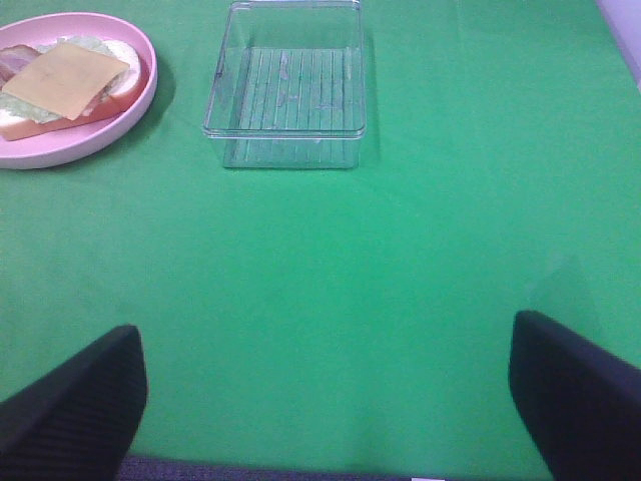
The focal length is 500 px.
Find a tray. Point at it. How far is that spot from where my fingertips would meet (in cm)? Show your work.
Where the fingertips would meet: pixel (321, 353), depth ≈ 12.0 cm
Tray: pixel (285, 90), depth ≈ 50.2 cm
Forward = object depth - fingertip depth = 50.2 - 12.0 = 38.2 cm
Right of the fingertips ≈ -3.5 cm
Down from the fingertips ≈ -16.4 cm
Total distance = sqrt(forward^2 + right^2 + down^2) = sqrt(38.2^2 + (-3.5)^2 + (-16.4)^2) = 41.7 cm
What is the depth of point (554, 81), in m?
0.50
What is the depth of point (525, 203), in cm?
41.6
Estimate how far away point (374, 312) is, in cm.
36.2
